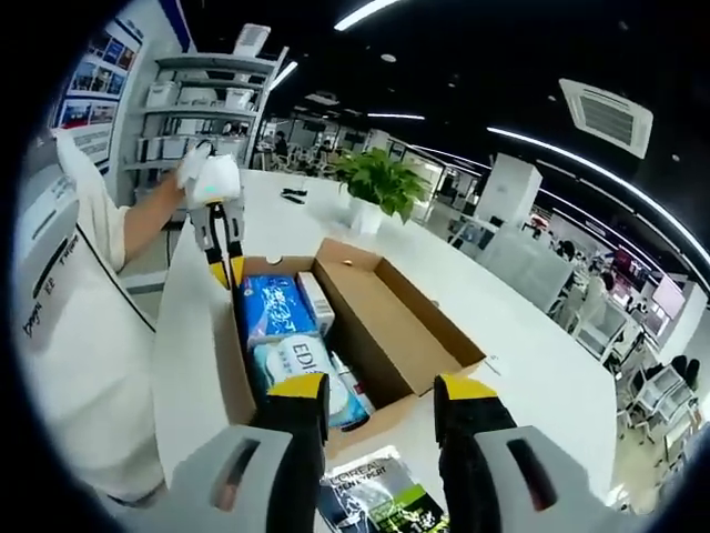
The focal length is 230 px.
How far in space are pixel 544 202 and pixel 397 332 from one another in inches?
246.39

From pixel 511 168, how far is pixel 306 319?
590.4 cm

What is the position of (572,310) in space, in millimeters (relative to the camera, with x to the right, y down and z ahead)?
(2157, 431, 1838)

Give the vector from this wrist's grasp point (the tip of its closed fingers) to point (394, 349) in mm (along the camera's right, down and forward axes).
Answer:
(13, 42, 150)

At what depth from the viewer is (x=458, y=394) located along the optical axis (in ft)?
0.272

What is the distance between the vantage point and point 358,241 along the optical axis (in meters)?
0.804

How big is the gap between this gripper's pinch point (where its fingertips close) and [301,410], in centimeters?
6.7

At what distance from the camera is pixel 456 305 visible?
61.5 centimetres

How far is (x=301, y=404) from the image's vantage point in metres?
0.076

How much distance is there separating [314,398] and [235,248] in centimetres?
29.7

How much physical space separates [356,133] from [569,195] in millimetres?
5531

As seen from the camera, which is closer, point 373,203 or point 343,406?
point 343,406

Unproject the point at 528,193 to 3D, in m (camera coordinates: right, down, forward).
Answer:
(3.615, -1.816, 4.424)

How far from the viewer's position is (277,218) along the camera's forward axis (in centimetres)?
76.2

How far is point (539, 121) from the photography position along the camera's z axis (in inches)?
84.95

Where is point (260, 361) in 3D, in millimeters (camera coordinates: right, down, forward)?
(-131, 103, 228)

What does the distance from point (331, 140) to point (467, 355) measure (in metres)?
6.065

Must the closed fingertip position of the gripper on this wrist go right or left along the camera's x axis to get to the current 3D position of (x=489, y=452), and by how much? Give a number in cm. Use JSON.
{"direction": "right", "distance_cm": 2.2}

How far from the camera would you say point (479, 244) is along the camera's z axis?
14.822ft

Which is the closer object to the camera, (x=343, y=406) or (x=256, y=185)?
(x=343, y=406)

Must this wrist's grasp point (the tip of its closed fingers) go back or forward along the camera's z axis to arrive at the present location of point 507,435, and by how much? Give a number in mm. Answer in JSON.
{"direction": "back", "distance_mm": 76}

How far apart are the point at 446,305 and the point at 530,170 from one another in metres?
5.467

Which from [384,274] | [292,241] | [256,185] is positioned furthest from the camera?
[256,185]

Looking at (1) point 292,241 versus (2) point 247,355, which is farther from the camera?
(1) point 292,241

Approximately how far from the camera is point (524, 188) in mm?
4338

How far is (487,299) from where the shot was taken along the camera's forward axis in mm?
731

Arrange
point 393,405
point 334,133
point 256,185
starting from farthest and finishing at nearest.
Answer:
point 334,133, point 256,185, point 393,405
